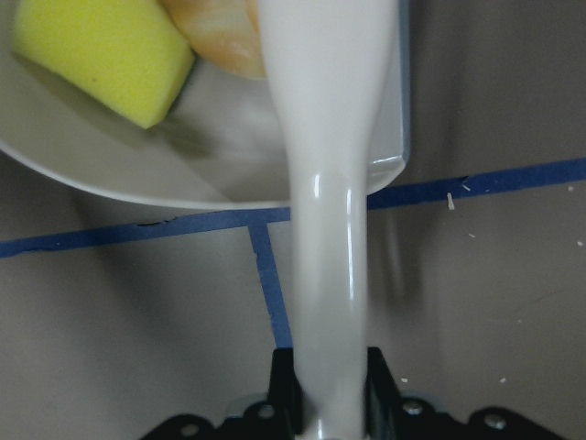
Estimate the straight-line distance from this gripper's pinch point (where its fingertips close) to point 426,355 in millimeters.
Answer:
84

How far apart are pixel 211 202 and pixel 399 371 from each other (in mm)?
137

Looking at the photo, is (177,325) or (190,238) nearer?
(190,238)

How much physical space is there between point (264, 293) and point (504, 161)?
0.427ft

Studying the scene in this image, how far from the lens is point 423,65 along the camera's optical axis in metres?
0.174

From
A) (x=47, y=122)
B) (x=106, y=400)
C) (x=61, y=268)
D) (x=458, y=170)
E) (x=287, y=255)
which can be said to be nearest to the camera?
(x=47, y=122)

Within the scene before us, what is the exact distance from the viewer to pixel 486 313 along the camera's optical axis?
0.208m

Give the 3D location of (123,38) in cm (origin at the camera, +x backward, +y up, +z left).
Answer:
(-15.1, 6.5, 6.1)

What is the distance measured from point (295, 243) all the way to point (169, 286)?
0.125 m

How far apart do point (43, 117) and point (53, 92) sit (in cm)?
1.5

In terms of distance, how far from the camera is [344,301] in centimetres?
12.7

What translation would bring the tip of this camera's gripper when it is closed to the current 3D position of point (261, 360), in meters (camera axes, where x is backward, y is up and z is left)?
(-0.078, -0.020, 0.031)

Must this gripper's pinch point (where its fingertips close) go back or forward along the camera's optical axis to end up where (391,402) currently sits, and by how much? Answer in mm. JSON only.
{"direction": "back", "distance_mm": 42}

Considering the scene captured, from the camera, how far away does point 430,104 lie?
17.9 cm

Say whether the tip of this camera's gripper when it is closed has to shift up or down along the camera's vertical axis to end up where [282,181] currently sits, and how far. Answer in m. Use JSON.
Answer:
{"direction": "up", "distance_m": 0.075}

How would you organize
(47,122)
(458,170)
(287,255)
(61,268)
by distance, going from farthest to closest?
(61,268) > (287,255) > (458,170) > (47,122)

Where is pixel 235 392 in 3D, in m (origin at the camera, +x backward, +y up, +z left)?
(-0.250, -0.100, 0.034)

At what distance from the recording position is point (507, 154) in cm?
18.1

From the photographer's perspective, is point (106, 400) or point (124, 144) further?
point (106, 400)

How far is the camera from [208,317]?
234mm

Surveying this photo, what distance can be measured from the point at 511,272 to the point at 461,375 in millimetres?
63

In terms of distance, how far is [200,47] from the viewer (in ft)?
0.520

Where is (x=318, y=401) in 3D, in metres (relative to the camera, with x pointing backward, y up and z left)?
(-0.131, -0.056, -0.007)

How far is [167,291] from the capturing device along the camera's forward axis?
0.760 ft

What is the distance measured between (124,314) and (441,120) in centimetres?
19.5

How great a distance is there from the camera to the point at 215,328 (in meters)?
0.236
